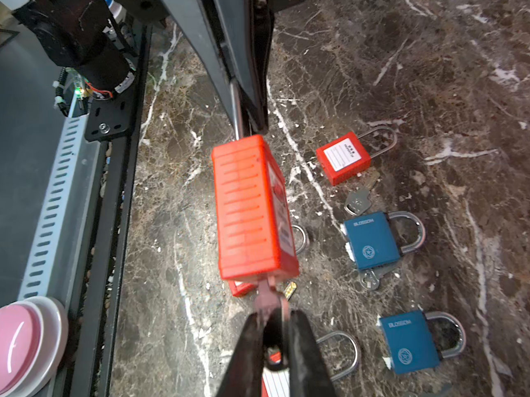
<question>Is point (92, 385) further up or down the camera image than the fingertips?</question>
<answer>Down</answer>
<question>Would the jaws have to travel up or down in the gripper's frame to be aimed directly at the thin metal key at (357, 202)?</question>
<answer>down</answer>
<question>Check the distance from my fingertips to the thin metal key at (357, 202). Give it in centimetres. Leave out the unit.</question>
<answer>21.5</answer>
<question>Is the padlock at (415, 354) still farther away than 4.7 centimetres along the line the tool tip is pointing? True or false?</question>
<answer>True</answer>
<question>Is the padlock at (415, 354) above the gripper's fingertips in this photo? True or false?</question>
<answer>False</answer>
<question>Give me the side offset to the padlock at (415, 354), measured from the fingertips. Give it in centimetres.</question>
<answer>11.3 right</answer>
